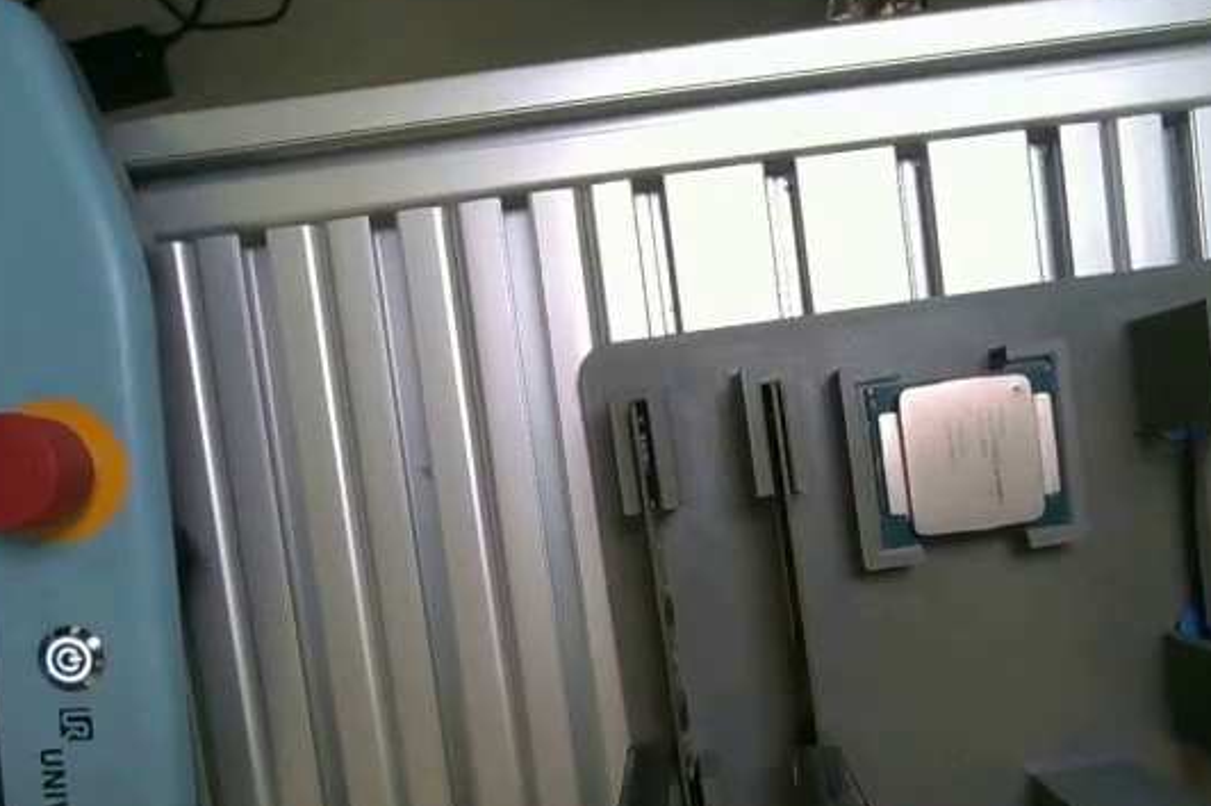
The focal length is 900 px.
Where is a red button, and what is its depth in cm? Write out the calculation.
Location: (19, 472)
Opposite edges: (21, 415), (21, 529)
Size in the image = 529 - 415 = 114 px
True size ≈ 2.8 cm
Distance = focal length * true size / size in the image = 900 * 2.8 / 114 = 22.1 cm
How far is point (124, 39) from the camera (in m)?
1.127
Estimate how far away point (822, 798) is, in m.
0.129
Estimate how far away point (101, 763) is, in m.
0.238
